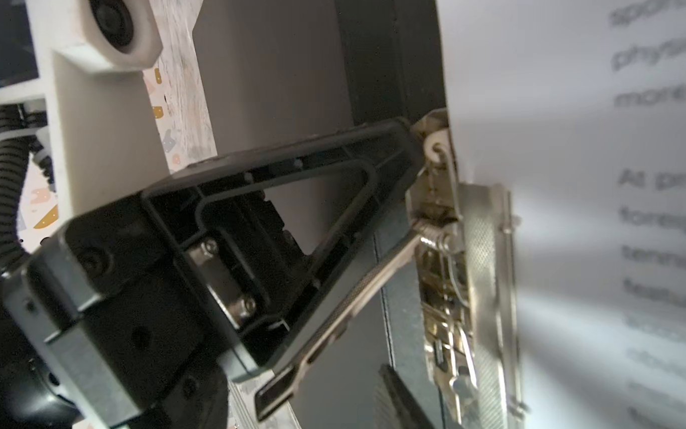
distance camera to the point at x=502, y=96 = 8.0 cm
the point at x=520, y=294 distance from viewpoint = 9.1 cm
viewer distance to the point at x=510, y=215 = 8.7 cm
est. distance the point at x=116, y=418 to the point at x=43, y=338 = 2.6 cm
